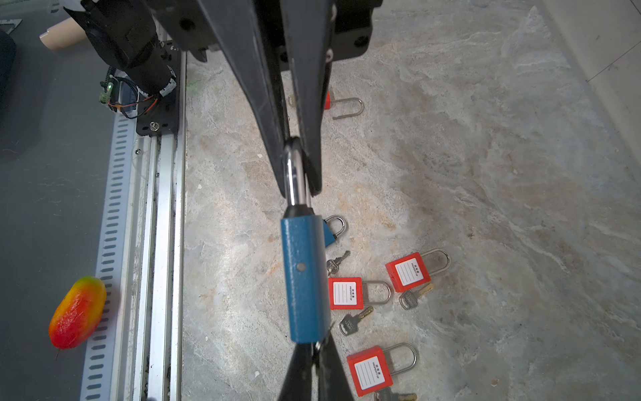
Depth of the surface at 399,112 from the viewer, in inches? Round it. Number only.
16
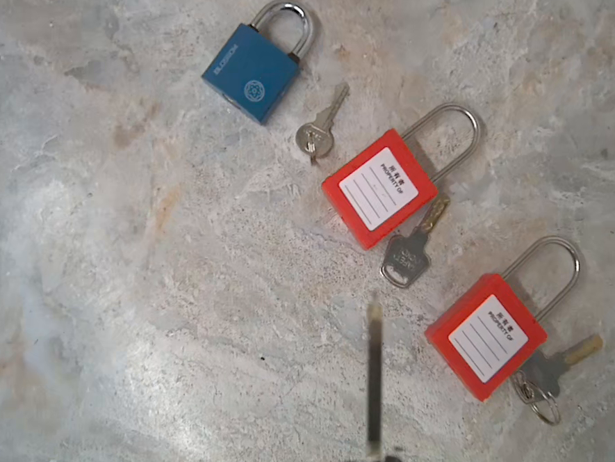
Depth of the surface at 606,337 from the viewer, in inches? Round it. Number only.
9
